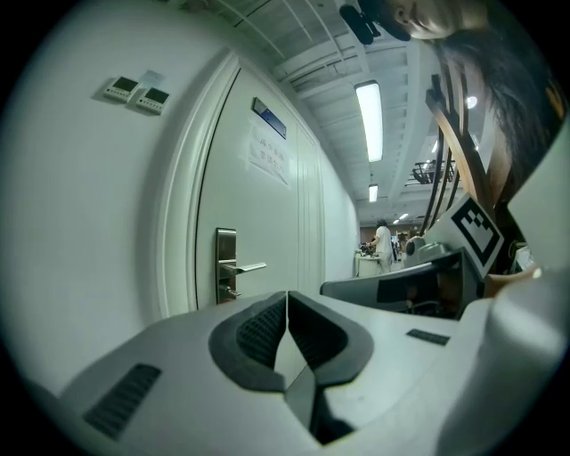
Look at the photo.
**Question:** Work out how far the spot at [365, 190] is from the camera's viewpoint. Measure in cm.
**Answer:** 321.5

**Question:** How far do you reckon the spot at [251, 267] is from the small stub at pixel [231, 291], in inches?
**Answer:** 4.2

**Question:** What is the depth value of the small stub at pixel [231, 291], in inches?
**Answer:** 15.4

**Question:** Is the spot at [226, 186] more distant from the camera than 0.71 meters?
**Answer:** Nope.

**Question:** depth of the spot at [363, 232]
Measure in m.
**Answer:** 3.941

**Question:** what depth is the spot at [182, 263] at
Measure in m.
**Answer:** 0.286

